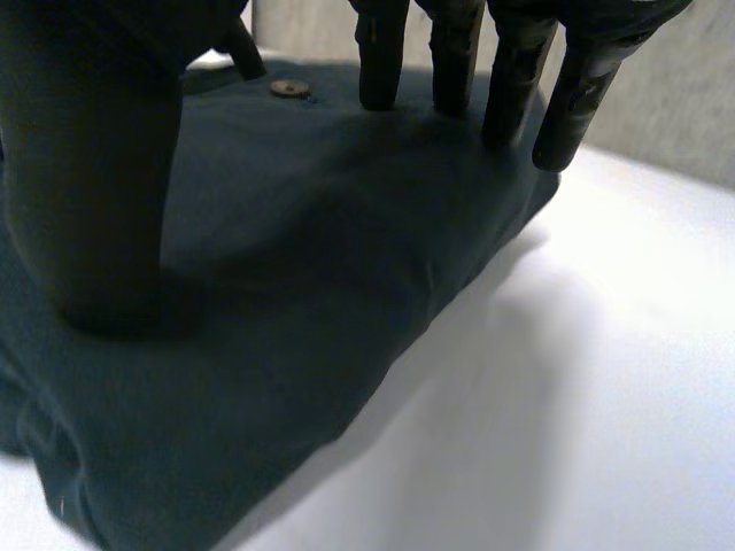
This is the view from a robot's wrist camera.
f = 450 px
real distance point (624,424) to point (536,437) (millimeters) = 39
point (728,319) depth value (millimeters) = 232
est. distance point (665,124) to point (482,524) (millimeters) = 505
